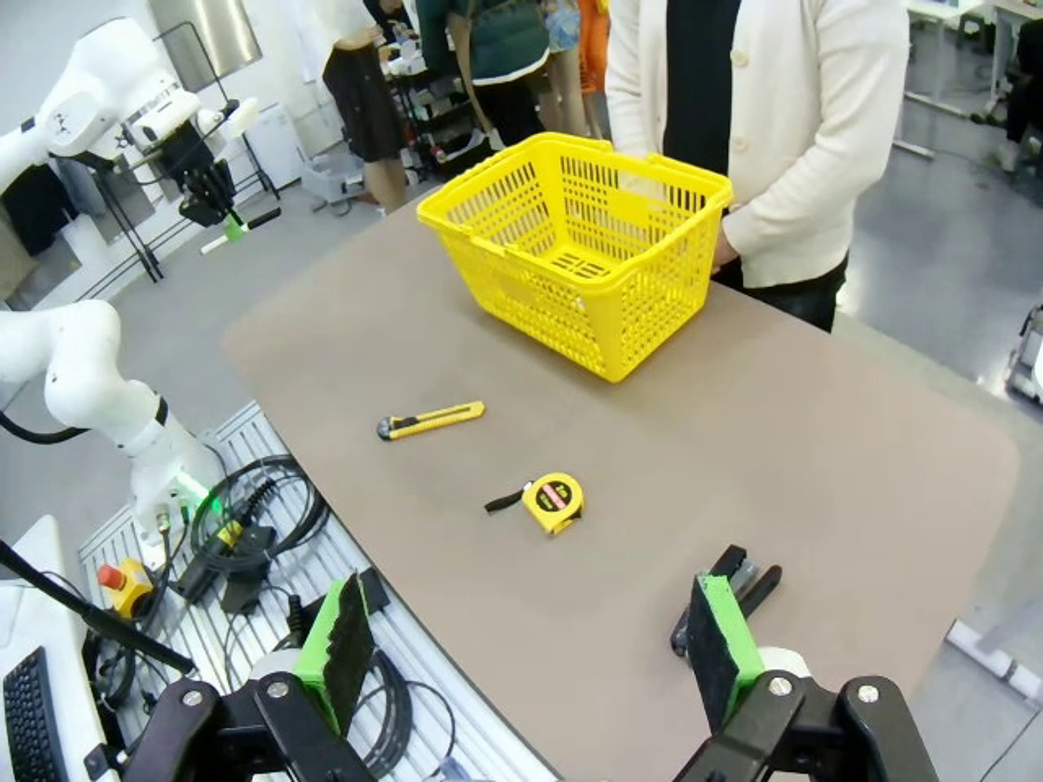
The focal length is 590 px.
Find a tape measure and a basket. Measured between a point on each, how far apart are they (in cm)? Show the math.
Tape measure: pixel (551, 497), depth ≈ 61.6 cm
Basket: pixel (580, 243), depth ≈ 91.0 cm
Gap in the image plane ≈ 35.8 cm
Depth gap = 91.0 - 61.6 = 29.4 cm
Total distance = sqrt(gap in the image plane^2 + depth gap^2) = sqrt(35.8^2 + 29.4^2) = 46.3 cm
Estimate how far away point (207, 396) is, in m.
2.431
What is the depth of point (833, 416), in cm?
61.4
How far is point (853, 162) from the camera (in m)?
0.594
